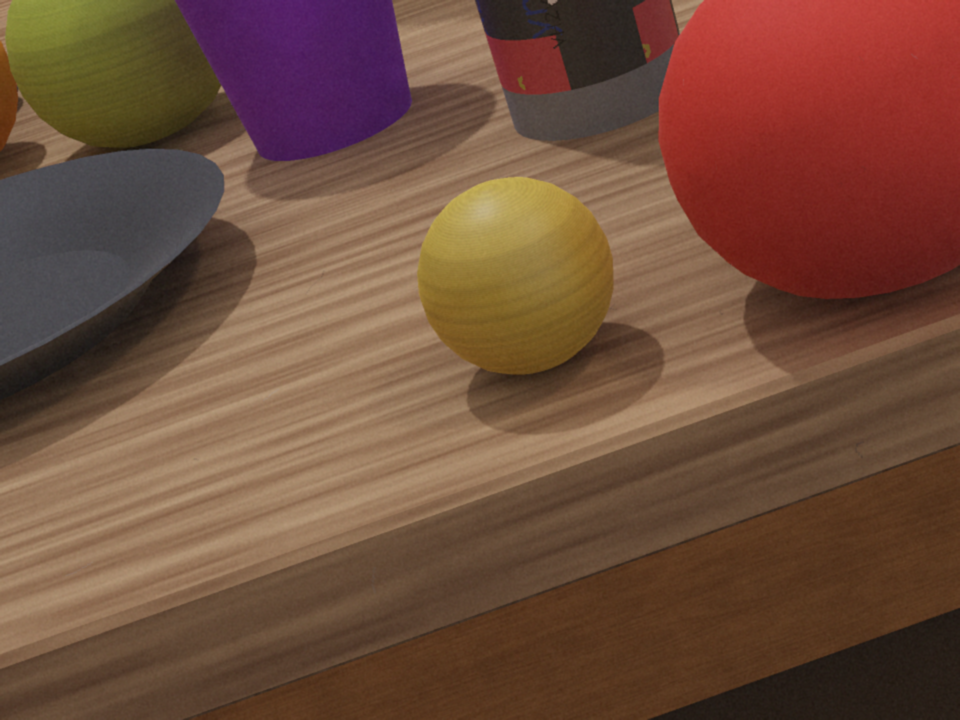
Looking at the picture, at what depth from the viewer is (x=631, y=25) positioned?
1.528ft

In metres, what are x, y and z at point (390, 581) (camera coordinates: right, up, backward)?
(-0.018, -0.045, -0.330)

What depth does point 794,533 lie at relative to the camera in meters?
1.346

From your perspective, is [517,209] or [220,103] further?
[220,103]

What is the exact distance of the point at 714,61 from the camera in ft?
1.042

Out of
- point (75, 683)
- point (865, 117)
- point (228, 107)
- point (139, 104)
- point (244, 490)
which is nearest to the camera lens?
point (865, 117)

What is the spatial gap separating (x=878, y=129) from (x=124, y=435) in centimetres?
19.5

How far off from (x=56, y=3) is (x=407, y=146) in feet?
0.466

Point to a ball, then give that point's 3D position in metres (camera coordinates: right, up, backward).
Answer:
[515,275], at (0.007, 0.017, -0.334)

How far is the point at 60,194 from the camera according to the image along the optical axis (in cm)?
53.1

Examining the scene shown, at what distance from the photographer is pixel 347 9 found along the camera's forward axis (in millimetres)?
516

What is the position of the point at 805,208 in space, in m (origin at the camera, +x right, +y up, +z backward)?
(0.062, 0.029, -0.311)

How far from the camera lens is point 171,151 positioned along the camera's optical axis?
515mm

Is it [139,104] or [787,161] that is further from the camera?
[139,104]

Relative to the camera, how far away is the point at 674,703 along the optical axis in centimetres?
139.9

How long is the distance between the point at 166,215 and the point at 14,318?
0.177ft

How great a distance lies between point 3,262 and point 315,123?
0.109 meters

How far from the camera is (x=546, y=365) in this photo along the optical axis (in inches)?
13.74
